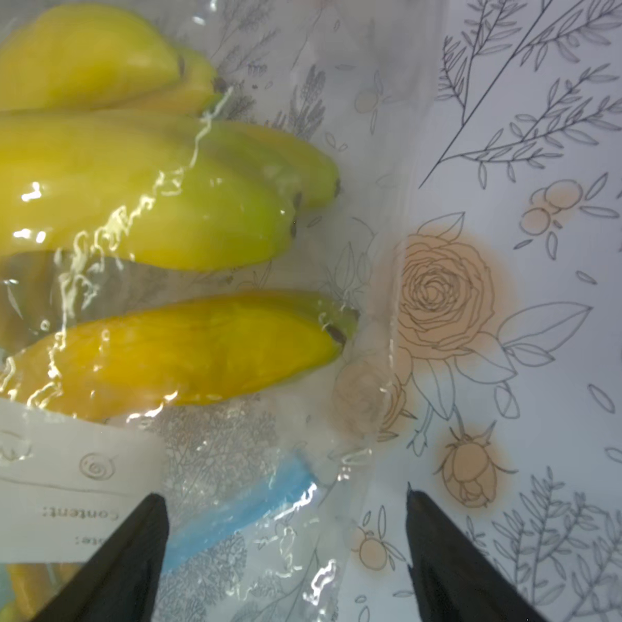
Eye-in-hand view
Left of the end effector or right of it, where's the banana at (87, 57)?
Should be left.

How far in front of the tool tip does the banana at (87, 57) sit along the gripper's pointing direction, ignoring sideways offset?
About 0.071 meters, forward only.

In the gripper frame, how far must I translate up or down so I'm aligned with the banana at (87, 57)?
You need 0.107 meters up.

